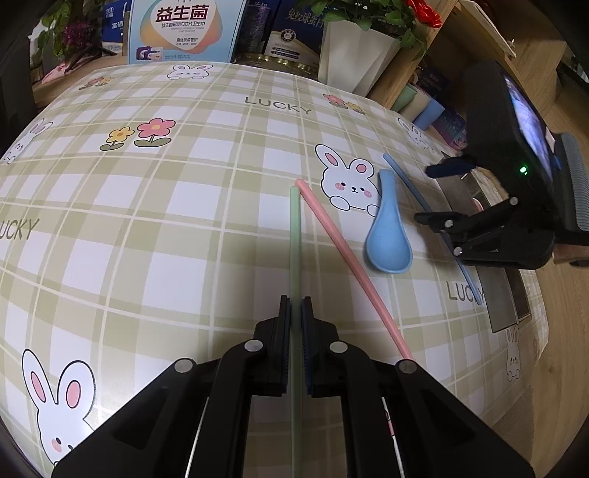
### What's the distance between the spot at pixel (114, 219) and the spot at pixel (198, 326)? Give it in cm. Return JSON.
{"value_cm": 9.6}

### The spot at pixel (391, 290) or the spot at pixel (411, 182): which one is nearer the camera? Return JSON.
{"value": "spot at pixel (391, 290)"}

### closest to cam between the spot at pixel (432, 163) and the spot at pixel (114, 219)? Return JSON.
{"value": "spot at pixel (114, 219)"}

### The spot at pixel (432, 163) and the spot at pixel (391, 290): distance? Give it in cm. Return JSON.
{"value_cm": 31.3}

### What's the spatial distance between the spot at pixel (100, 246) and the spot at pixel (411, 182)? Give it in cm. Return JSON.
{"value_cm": 32.0}

